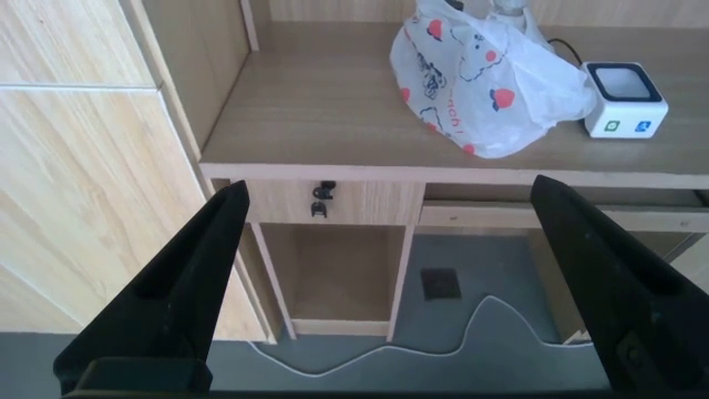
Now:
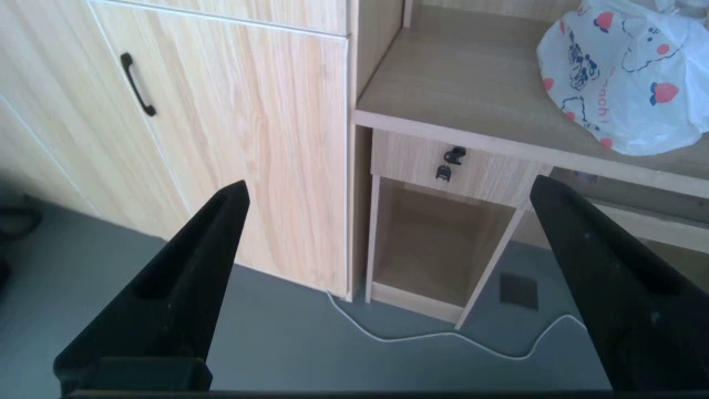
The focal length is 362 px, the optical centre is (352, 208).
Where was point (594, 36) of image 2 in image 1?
[431, 44]
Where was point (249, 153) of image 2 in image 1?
[97, 227]
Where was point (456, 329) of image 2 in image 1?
[389, 341]
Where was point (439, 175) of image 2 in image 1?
[314, 212]
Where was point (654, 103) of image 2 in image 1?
[497, 109]
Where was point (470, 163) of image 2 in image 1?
[344, 194]
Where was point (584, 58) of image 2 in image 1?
[429, 66]
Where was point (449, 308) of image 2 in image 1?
[375, 324]
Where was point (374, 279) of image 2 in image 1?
[293, 317]
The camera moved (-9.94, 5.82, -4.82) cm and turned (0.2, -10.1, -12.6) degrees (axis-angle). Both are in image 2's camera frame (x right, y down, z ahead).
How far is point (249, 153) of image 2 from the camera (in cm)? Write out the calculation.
Same point in image 1: (97, 227)
Lens distortion: small
With the camera's turn undone = (97, 227) rotated by (-0.2, 10.1, 12.6) degrees = (184, 182)
Disparity in x = 184 - 249 = -65 px
Pixels from centre = 184 - 352 = -168 px
Depth = (focal length * move right - pixels from centre * move ahead) / disparity = (362 * (-9.94) - (-168) * (-4.82)) / (-65) = (-3598.28 - 809.76) / (-65) = -4408.04 / (-65) = 67.8 cm
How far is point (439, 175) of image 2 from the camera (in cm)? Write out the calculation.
Same point in image 1: (314, 212)
Lens distortion: small
With the camera's turn undone = (314, 212) rotated by (-0.2, 10.1, 12.6) degrees = (377, 212)
Disparity in x = 377 - 439 = -62 px
Pixels from centre = 377 - 352 = 25 px
Depth = (focal length * move right - pixels from centre * move ahead) / disparity = (362 * (-9.94) - 25 * (-4.82)) / (-62) = (-3598.28 - (-120.5)) / (-62) = -3477.78 / (-62) = 56.1 cm
